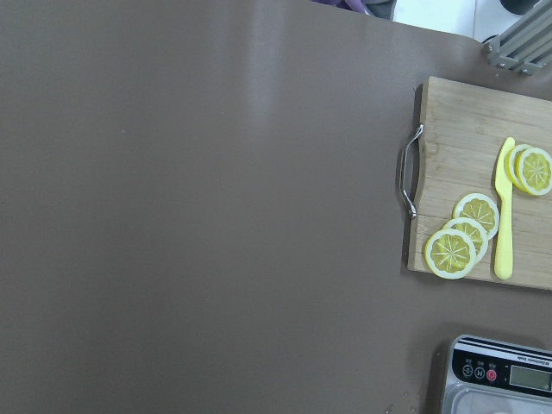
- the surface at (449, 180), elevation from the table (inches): 0.7
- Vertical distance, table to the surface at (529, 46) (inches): 2.1
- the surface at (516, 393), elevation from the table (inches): 1.1
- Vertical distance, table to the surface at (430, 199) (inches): 0.7
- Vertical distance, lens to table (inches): 17.8
